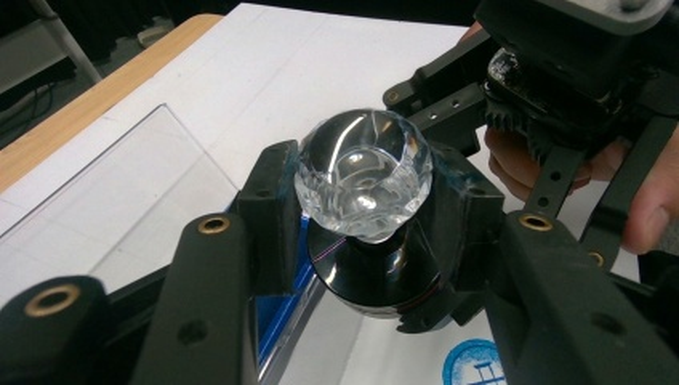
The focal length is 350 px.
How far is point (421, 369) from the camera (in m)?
0.194
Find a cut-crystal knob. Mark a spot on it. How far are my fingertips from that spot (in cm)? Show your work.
Where the fingertips would meet: at (355, 177), depth ≈ 10.8 cm
Cut-crystal knob: at (364, 167), depth ≈ 9.4 cm
Ahead = object depth - fingertip depth = 9.4 - 10.8 = -1.4 cm
Right of the fingertips ≈ 0.2 cm
Down from the fingertips ≈ -0.2 cm
Straight-line distance = sqrt(ahead^2 + right^2 + down^2) = sqrt((-1.4)^2 + 0.2^2 + (-0.2)^2) = 1.4 cm
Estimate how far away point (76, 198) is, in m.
0.185
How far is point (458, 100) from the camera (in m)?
0.148
